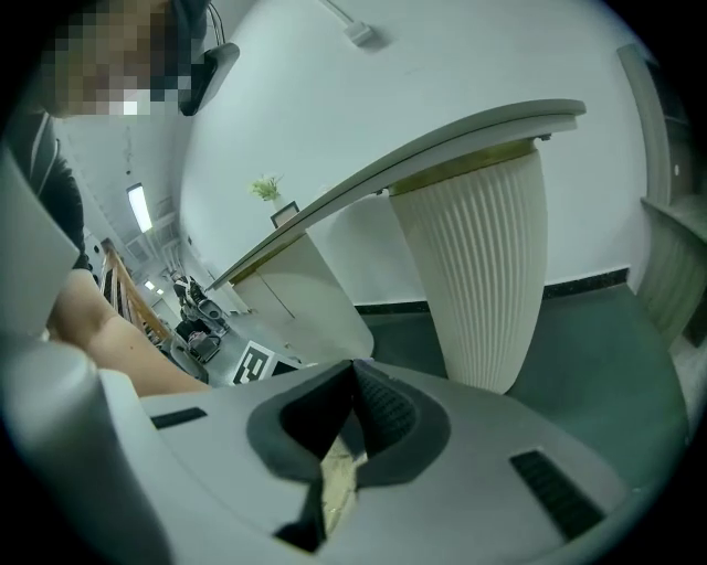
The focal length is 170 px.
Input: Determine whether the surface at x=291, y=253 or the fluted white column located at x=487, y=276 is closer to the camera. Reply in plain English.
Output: Of the surface at x=291, y=253 and the fluted white column located at x=487, y=276, the one in front from the camera's view is the fluted white column located at x=487, y=276.
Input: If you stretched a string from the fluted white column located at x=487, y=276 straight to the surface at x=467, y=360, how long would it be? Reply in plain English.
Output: As the crow flies, the fluted white column located at x=487, y=276 to the surface at x=467, y=360 is 27 centimetres.
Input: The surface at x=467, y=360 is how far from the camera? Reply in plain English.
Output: The distance between the camera and the surface at x=467, y=360 comes out to 36 centimetres.
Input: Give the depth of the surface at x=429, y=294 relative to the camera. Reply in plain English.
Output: The surface at x=429, y=294 lies at roughly 37 centimetres from the camera.
